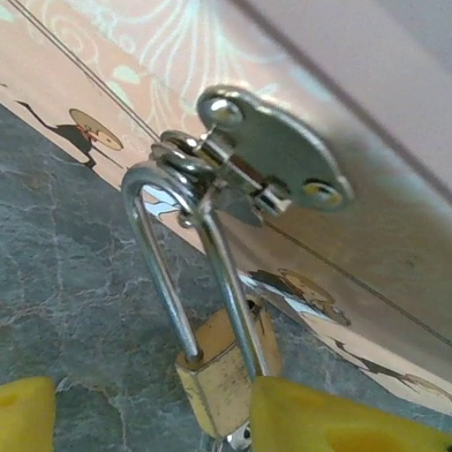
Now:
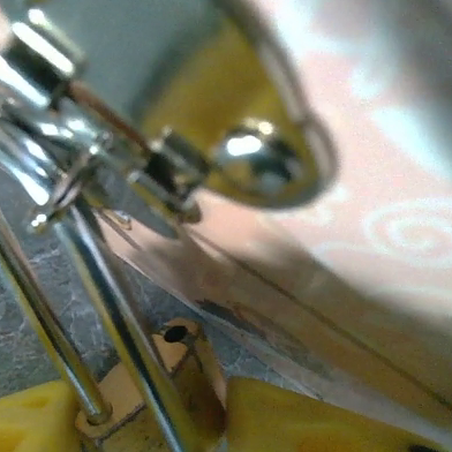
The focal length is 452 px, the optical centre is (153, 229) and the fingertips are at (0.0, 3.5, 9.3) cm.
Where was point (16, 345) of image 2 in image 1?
[121, 303]
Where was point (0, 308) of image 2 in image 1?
[109, 277]
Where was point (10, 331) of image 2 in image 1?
[116, 293]
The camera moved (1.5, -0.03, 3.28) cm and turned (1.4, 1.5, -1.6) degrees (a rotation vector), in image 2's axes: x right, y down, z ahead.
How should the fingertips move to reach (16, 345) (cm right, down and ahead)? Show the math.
In image 1: (121, 303)
Lens distortion: small
With the camera's turn undone = (121, 303) rotated by (-1.4, -1.5, 1.6) degrees = (107, 313)
Shift in x = 107 - 16 = 91 px
Pixels from centre = 107 - 153 = -46 px
Depth = (focal length * move right - pixels from centre * move ahead) / shift = (452 * 1.5 - (-46) * 3.28) / 91 = (678 - (-150.88)) / 91 = 828.88 / 91 = 9.1 cm
Right of the camera = (x - centre x) * depth / focal length = (16 - 153) * 9.1 / 452 = -2.8 cm
Down from the camera = (y - centre y) * depth / focal length = (345 - 229) * 9.1 / 452 = 2.3 cm
Offset = (right, down, depth) - fingertips = (-2.8, 2.3, 9.1) - (0.0, 3.5, 9.3) = (-2.8, -1.2, -0.2) cm
Would closing now pinch that exact spot? maybe
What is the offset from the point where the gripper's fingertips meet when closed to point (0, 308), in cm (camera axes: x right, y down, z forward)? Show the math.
In image 1: (109, 277)
Lens distortion: small
With the camera's turn undone = (109, 277) rotated by (-1.4, -1.5, 1.6) degrees = (95, 287)
Shift in x = 95 - 0 = 95 px
Pixels from centre = 95 - 153 = -58 px
Depth = (focal length * move right - pixels from centre * move ahead) / shift = (452 * 1.5 - (-58) * 3.28) / 95 = (678 - (-190.24)) / 95 = 868.24 / 95 = 9.1 cm
Right of the camera = (x - centre x) * depth / focal length = (0 - 153) * 9.1 / 452 = -3.1 cm
Down from the camera = (y - centre y) * depth / focal length = (308 - 229) * 9.1 / 452 = 1.6 cm
Offset = (right, down, depth) - fingertips = (-3.1, 1.6, 9.1) - (0.0, 3.5, 9.3) = (-3.1, -1.9, -0.2) cm
Would closing now pinch that exact spot? no
